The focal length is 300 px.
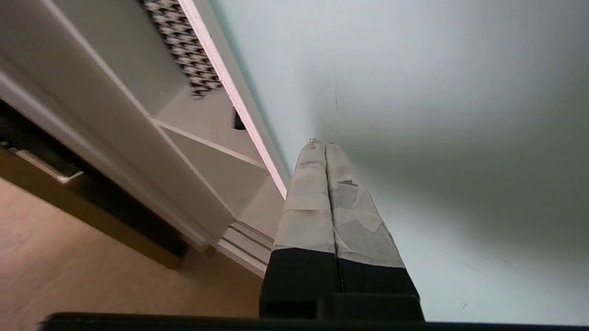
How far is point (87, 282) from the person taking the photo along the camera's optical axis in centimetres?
101.0

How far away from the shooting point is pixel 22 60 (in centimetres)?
41.9

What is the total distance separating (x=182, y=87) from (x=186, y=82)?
14 millimetres

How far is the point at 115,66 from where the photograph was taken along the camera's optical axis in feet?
1.655

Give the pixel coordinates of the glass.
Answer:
[414, 69]

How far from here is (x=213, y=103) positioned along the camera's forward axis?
0.552 metres

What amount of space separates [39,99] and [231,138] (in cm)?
29.1

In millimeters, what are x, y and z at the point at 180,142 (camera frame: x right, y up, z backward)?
(-251, 55, -650)

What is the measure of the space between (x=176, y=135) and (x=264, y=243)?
40.5cm

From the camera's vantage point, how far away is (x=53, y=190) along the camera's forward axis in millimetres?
595

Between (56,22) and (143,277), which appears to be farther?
(143,277)

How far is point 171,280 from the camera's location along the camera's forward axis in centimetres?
94.1

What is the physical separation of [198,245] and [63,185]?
406 millimetres

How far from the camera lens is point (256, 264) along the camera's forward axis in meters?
0.839

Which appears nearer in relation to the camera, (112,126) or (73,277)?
(112,126)

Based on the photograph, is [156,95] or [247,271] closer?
[156,95]

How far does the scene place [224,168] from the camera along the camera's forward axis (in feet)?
2.587

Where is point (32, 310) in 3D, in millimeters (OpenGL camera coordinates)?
(-886, -484, -998)
